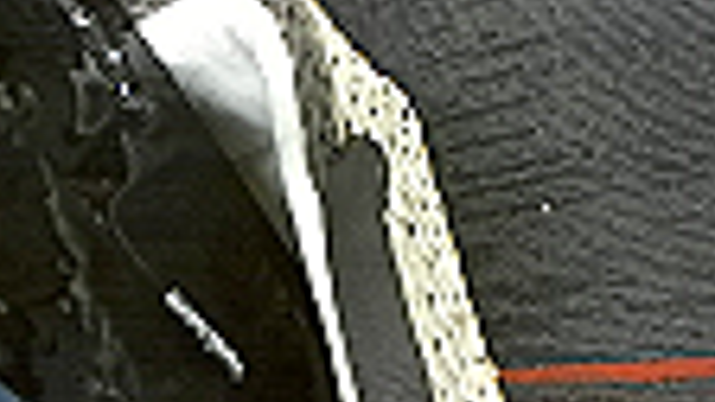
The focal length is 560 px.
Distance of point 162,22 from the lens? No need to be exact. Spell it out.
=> one hundred ninety-six millimetres
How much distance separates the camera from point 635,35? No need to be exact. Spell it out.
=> three hundred thirteen millimetres
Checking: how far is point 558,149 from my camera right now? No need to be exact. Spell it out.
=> three hundred nineteen millimetres
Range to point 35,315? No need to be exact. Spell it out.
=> one hundred fifty-nine millimetres
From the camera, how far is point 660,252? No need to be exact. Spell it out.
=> three hundred one millimetres
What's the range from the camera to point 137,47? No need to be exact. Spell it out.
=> one hundred ninety-one millimetres
